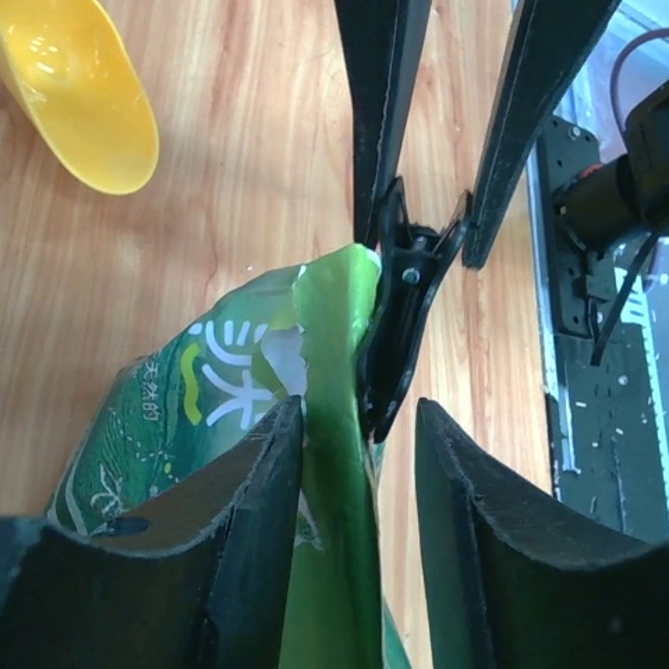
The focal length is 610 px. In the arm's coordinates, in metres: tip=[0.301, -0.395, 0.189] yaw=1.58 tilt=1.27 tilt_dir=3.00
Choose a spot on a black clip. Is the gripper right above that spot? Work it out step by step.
Black clip: pixel (420, 251)
Going straight down, the gripper lands at: (357, 410)
Error right in the image ≈ 0.008 m
Error up in the image ≈ 0.039 m
Image right, in the arm's axes = (cos(yaw), sin(yaw)) = (cos(1.58), sin(1.58)) = (-0.009, 1.000)
Image up, in the arm's axes = (-sin(yaw), cos(yaw)) = (-1.000, -0.009)
Move = error right · image right + error up · image up = 0.008 · (-0.009, 1.000) + 0.039 · (-1.000, -0.009) = (-0.039, 0.008) m
Goal = tip + move = (0.301, -0.395) + (-0.039, 0.008) = (0.262, -0.387) m
Length of the move = √((-0.039)² + 0.008²) = 0.040 m
Lined up (within 0.02 m)? 0.040 ≥ 0.02, so no
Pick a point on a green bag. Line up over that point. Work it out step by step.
Green bag: pixel (268, 349)
Going straight down, the gripper lands at: (357, 410)
Error right in the image ≈ -0.018 m
Error up in the image ≈ 0.020 m
Image right, in the arm's axes = (cos(yaw), sin(yaw)) = (cos(1.58), sin(1.58)) = (-0.009, 1.000)
Image up, in the arm's axes = (-sin(yaw), cos(yaw)) = (-1.000, -0.009)
Move = error right · image right + error up · image up = -0.018 · (-0.009, 1.000) + 0.020 · (-1.000, -0.009) = (-0.020, -0.018) m
Goal = tip + move = (0.301, -0.395) + (-0.020, -0.018) = (0.281, -0.413) m
Length of the move = √((-0.020)² + (-0.018)²) = 0.027 m
Lined up before moving (within 0.02 m)? 0.027 ≥ 0.02, so no
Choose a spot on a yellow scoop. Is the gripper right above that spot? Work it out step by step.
Yellow scoop: pixel (55, 45)
Going straight down, the gripper lands at: (357, 410)
Error right in the image ≈ -0.099 m
Error up in the image ≈ 0.206 m
Image right, in the arm's axes = (cos(yaw), sin(yaw)) = (cos(1.58), sin(1.58)) = (-0.009, 1.000)
Image up, in the arm's axes = (-sin(yaw), cos(yaw)) = (-1.000, -0.009)
Move = error right · image right + error up · image up = -0.099 · (-0.009, 1.000) + 0.206 · (-1.000, -0.009) = (-0.205, -0.101) m
Goal = tip + move = (0.301, -0.395) + (-0.205, -0.101) = (0.096, -0.496) m
Length of the move = √((-0.205)² + (-0.101)²) = 0.229 m
Lined up (within 0.02 m)? 0.229 ≥ 0.02, so no
